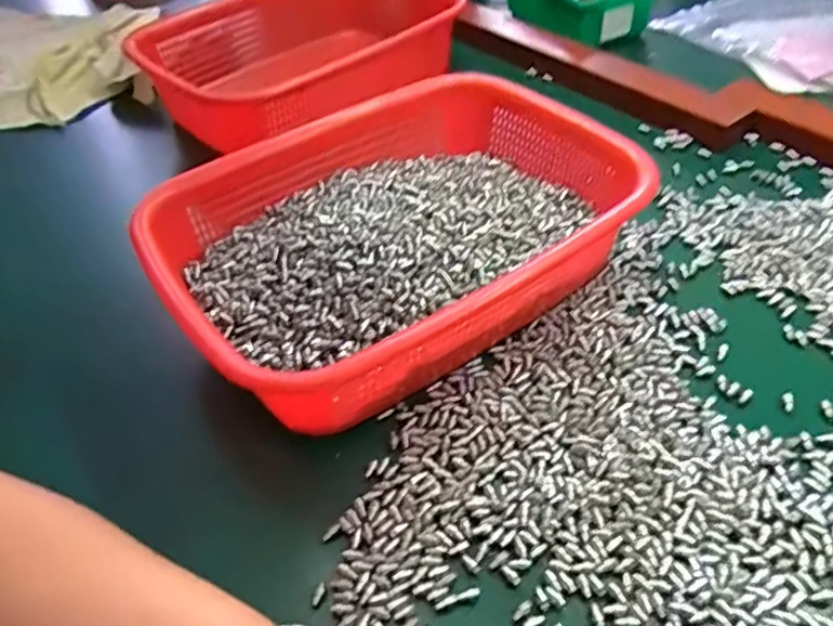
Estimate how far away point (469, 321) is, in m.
0.370
